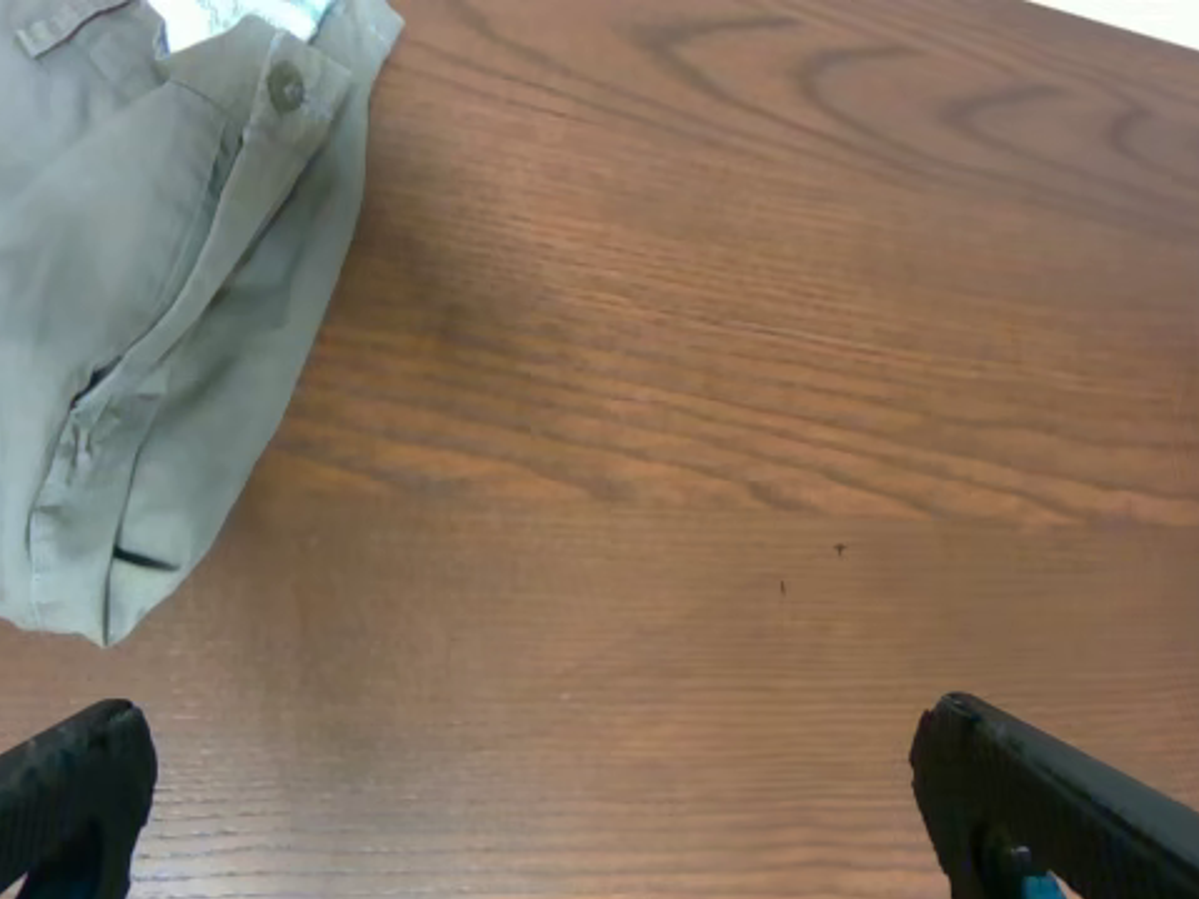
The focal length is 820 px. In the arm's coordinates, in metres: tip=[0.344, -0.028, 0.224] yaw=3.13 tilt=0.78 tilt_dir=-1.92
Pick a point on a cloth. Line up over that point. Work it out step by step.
Cloth: pixel (43, 204)
Going straight down, the gripper lands at: (339, 694)
Error right in the image ≈ -0.116 m
Error up in the image ≈ 0.164 m
Image right, in the arm's axes = (cos(yaw), sin(yaw)) = (cos(3.13), sin(3.13)) = (-1.000, 0.012)
Image up, in the arm's axes = (-sin(yaw), cos(yaw)) = (-0.012, -1.000)
Move = error right × image right + error up × image up = -0.116 × (-1.000, 0.012) + 0.164 × (-0.012, -1.000) = (0.114, -0.165) m
Target = tip + move = (0.344, -0.028) + (0.114, -0.165) = (0.458, -0.193) m
Distance to move = √(0.114² + (-0.165)²) = 0.201 m
Lined up before the move (within 0.02 m)? 0.201 ≥ 0.02, so no
